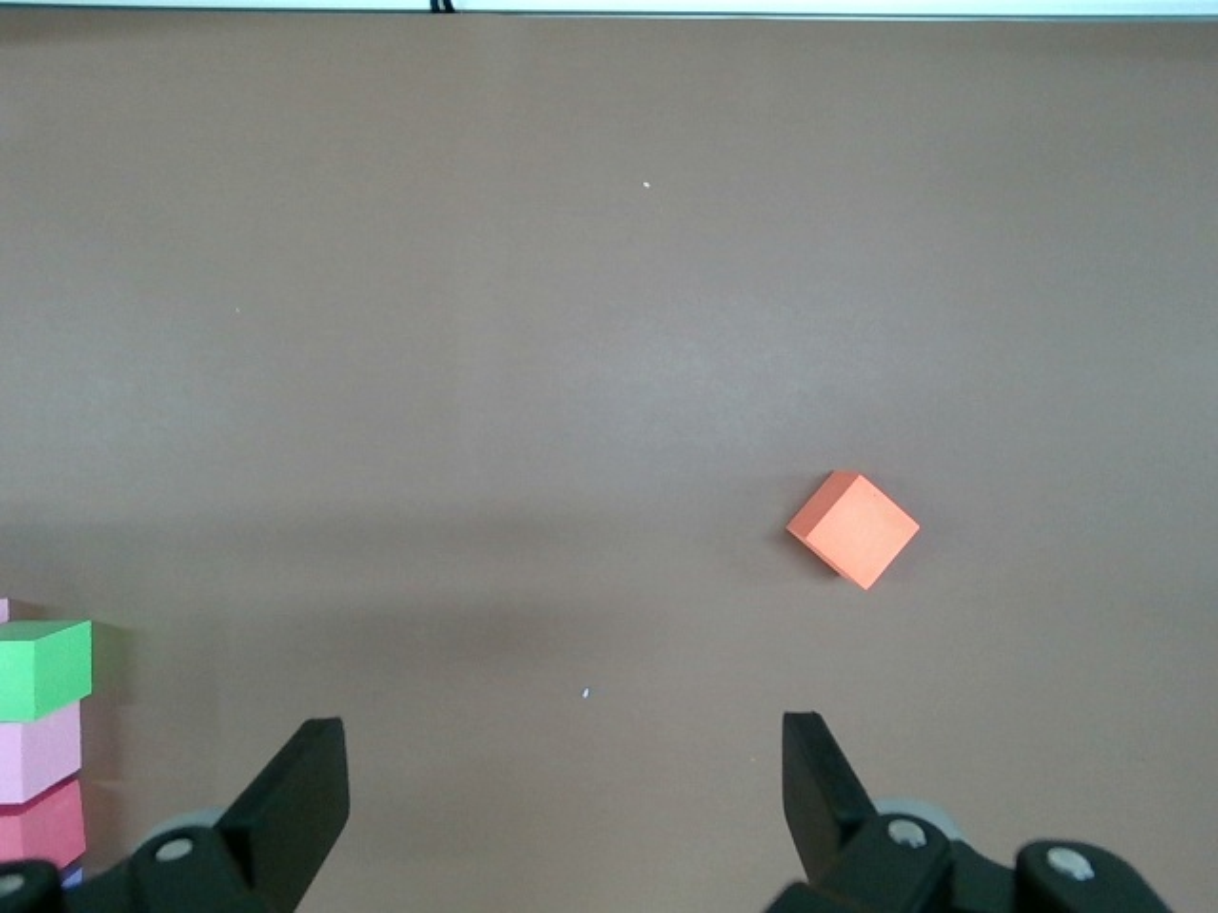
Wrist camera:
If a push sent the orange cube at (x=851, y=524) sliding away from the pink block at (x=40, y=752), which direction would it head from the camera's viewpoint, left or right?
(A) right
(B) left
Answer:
A
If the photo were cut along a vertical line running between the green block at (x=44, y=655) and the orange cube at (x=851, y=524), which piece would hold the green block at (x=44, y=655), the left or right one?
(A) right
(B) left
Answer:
B
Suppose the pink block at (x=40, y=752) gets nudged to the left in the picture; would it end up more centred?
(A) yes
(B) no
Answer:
B
